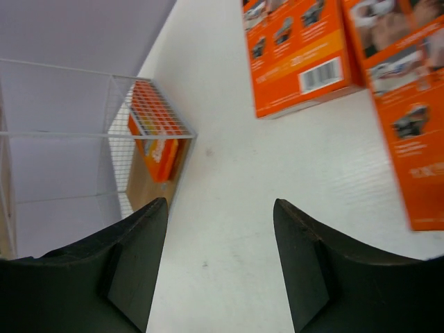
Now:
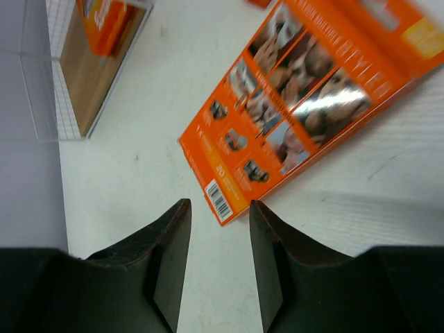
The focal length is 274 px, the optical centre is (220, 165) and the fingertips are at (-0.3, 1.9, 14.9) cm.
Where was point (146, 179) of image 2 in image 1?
[218, 284]
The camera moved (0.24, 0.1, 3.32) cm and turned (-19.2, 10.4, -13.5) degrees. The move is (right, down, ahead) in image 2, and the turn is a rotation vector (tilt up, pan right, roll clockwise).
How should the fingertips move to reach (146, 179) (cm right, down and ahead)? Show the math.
In image 1: (218, 284)
Lens distortion: small
Corrected for the turn = (218, 284) rotated by (19.2, -10.4, 13.5) degrees = (154, 178)
Disparity in x = 154 - 146 = 8 px, too small to triangulate
Depth ≈ 38.0 cm
Right of the camera = (x - centre x) · depth / focal length = (146 - 220) · 38.0 / 274 = -10.3 cm
Down from the camera = (y - centre y) · depth / focal length = (179 - 165) · 38.0 / 274 = 1.9 cm
Offset = (right, down, depth) - fingertips = (-10.3, 1.9, 38.0) - (-0.3, 1.9, 14.9) = (-10.0, 0.0, 23.1) cm
Would closing now pinch that exact spot? no
